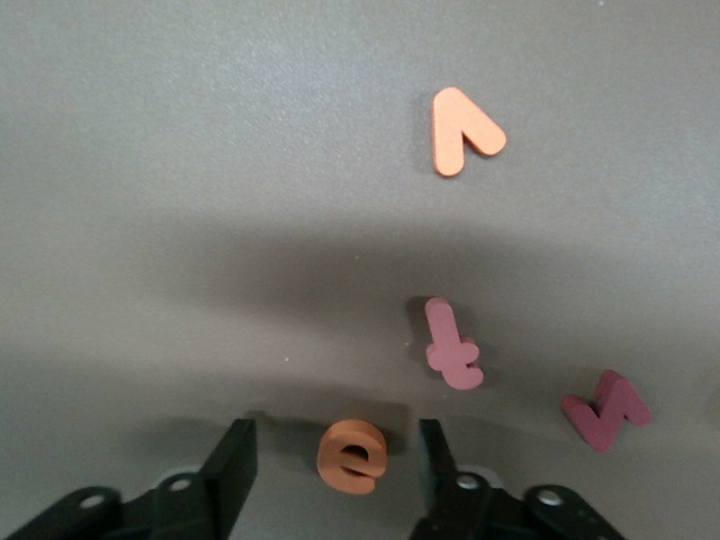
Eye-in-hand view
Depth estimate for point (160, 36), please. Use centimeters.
About 13 cm.
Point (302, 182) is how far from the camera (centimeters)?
About 14 cm.
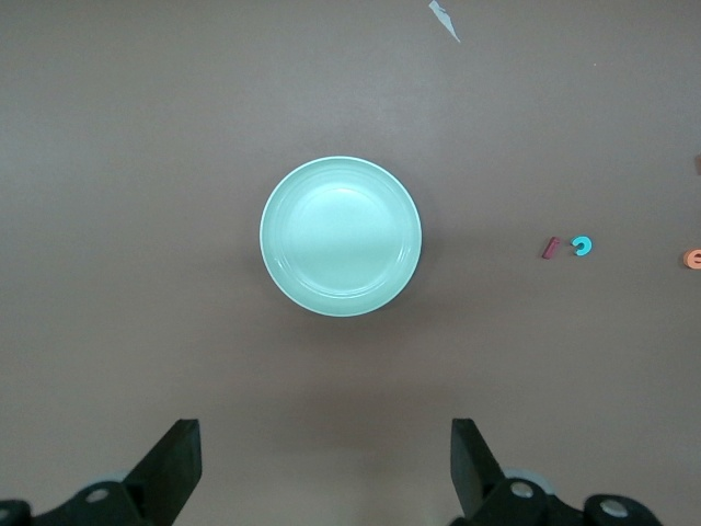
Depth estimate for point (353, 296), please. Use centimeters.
About 55 cm.
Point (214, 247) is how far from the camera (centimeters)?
About 55 cm.
